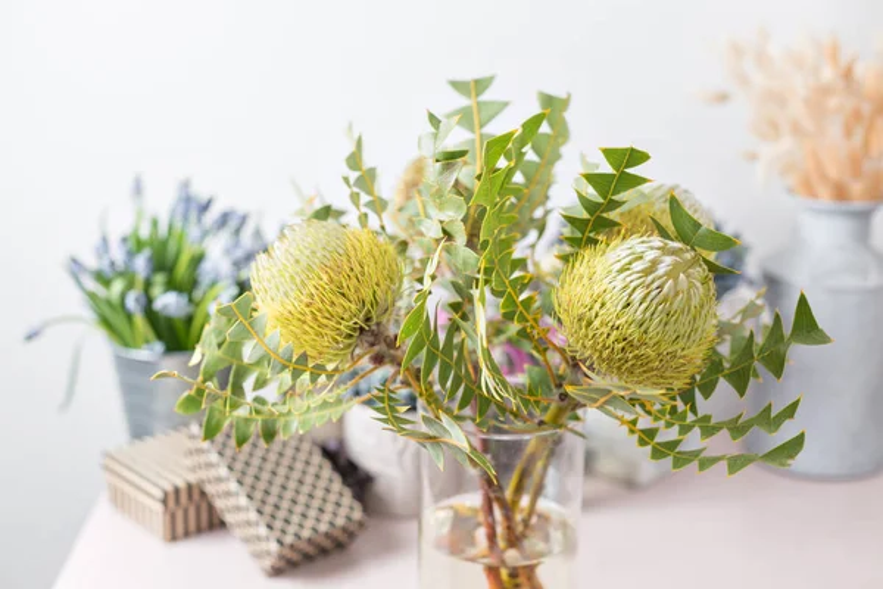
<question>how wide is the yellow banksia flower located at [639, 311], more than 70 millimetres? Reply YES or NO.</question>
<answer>YES</answer>
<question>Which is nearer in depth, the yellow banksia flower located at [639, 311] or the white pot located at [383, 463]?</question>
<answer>That would be the yellow banksia flower.</answer>
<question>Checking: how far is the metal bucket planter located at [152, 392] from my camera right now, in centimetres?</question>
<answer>The camera is 164.8 centimetres from the metal bucket planter located at [152, 392].</answer>
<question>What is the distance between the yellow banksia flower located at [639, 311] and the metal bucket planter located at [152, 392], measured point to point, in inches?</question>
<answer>27.8 inches or so.</answer>
